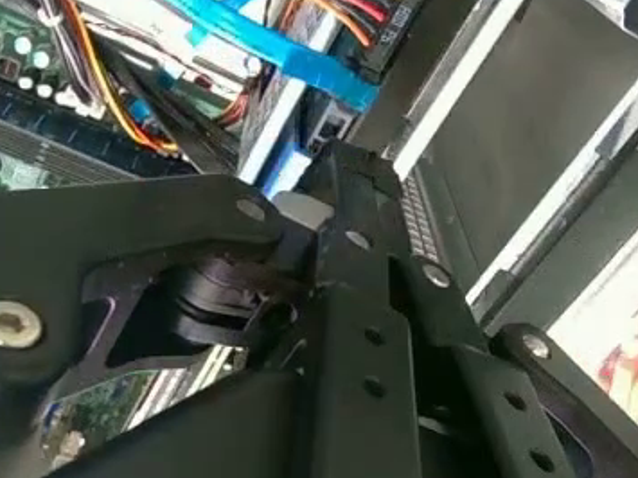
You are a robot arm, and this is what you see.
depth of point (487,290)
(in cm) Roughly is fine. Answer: Looking through the camera, point (487,290) is about 22 centimetres away.
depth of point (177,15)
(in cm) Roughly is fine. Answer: Looking through the camera, point (177,15) is about 34 centimetres away.
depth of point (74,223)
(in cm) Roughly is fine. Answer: Looking through the camera, point (74,223) is about 9 centimetres away.
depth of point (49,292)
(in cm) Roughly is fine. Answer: Looking through the camera, point (49,292) is about 8 centimetres away.
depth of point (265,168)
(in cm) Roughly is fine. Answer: Looking through the camera, point (265,168) is about 22 centimetres away.
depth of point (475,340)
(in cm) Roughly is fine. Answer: Looking through the camera, point (475,340) is about 11 centimetres away.
